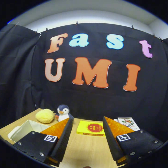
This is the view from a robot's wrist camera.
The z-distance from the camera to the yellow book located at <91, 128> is 22.2 inches.
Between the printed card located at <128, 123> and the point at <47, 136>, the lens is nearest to the point at <47, 136>.
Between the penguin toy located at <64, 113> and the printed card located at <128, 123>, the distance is 24.3 inches.
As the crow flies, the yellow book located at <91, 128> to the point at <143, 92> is 28.2 inches.
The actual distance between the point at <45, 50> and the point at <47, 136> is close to 51.8 inches.
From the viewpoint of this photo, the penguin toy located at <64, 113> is 24.7 inches away.
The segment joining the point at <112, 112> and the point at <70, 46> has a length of 42.5 inches.
